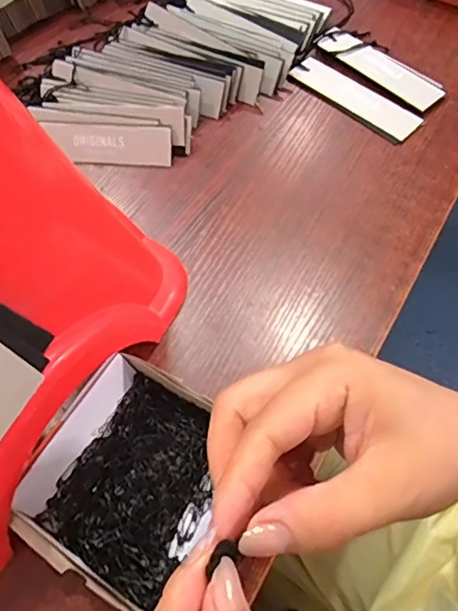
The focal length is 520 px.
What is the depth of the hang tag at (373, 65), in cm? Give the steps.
Edges: (323, 36), (437, 102)
Physical span ≈ 12.1 cm
Apparent span = sqrt((437 - 323)^2 + (102 - 36)^2) = 132 px
Depth = focal length * physical span / apparent span = 520 * 12.1 / 132 = 47.7 cm
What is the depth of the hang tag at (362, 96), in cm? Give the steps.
Edges: (297, 65), (413, 133)
Physical span ≈ 11.8 cm
Apparent span = sqrt((413 - 297)^2 + (133 - 65)^2) = 134 px
Depth = focal length * physical span / apparent span = 520 * 11.8 / 134 = 45.8 cm
